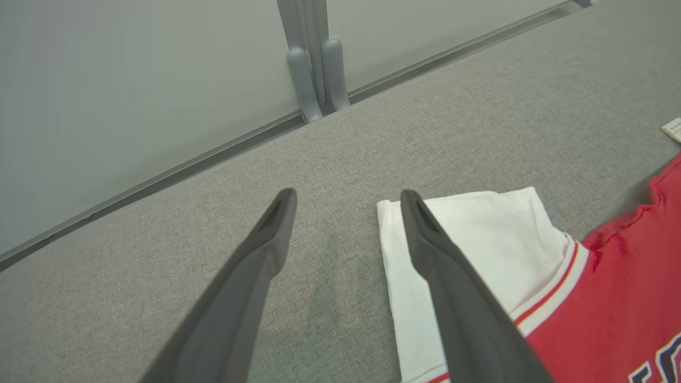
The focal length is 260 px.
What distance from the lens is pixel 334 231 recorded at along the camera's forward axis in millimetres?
205

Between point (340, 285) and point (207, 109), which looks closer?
point (340, 285)

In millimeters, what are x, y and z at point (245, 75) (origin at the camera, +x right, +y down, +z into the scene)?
(-174, -199, 477)

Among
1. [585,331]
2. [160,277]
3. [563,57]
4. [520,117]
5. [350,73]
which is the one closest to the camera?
[585,331]

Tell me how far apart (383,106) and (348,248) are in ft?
0.516

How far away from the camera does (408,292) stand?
0.178 meters

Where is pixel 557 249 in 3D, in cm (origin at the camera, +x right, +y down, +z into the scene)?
(15.5, 4.7, 18.0)

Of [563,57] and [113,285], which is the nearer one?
[113,285]

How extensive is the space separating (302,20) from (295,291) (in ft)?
1.449

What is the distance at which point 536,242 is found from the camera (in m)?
0.183

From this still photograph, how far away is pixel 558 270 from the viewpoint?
6.89 inches

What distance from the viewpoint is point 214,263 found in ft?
0.653

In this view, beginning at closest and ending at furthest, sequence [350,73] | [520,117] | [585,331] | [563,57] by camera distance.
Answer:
[585,331]
[520,117]
[563,57]
[350,73]

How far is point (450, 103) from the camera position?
0.876 feet

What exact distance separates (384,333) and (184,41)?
459 mm

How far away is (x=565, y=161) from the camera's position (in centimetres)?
22.3

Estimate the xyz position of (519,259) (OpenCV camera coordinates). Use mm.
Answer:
(127, 54, 180)

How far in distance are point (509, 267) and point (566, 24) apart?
1.182ft

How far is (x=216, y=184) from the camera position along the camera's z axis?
0.785ft

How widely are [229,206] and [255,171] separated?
0.132 feet

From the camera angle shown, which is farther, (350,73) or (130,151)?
(350,73)

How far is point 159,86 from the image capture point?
0.417 meters

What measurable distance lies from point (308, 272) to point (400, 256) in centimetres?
6.8
